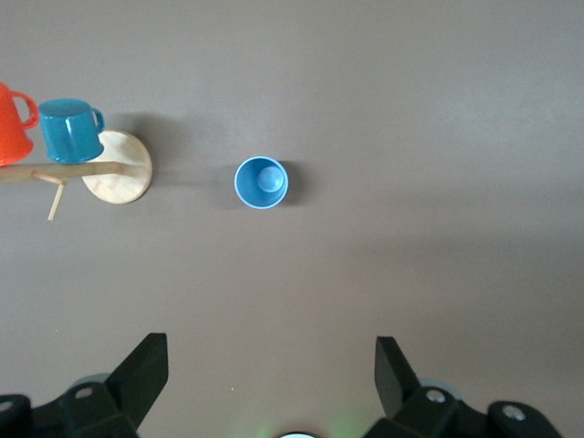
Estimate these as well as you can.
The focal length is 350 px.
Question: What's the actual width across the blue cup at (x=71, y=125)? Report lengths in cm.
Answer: 9.0 cm

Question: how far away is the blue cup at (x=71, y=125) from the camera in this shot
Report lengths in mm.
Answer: 472 mm

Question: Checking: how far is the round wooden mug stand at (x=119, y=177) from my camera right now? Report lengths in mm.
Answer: 628 mm

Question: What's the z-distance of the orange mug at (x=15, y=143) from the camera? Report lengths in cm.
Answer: 37.4 cm

